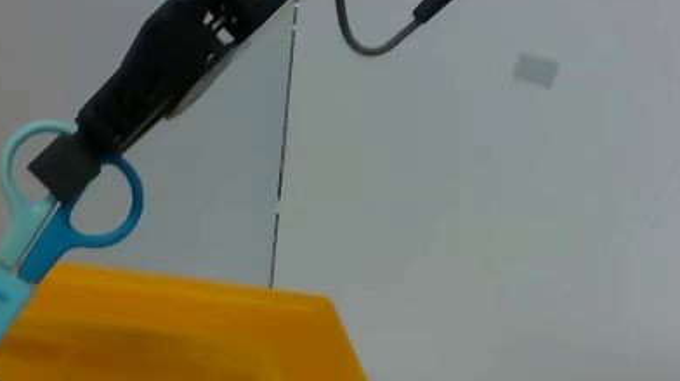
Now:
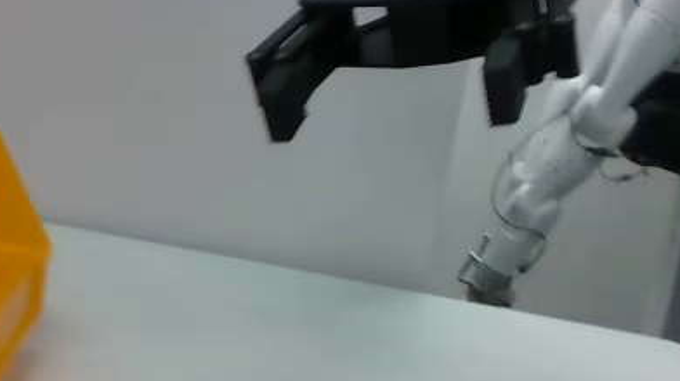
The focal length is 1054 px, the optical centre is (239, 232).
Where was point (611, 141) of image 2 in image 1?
out of view
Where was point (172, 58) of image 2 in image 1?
[492, 220]
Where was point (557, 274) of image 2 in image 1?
out of view
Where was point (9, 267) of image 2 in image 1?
out of view
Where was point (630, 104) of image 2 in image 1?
out of view
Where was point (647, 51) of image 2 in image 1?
out of view
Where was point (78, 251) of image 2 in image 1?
out of view
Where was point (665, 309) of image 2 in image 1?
out of view
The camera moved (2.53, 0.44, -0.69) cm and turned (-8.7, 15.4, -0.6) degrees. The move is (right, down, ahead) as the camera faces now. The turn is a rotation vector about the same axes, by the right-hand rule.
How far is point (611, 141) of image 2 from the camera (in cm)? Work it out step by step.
In image 1: out of view, so can't triangulate
Estimated depth ≈ 184.5 cm
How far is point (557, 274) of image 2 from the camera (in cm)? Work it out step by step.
In image 1: out of view, so can't triangulate
Estimated depth ≈ 247.3 cm
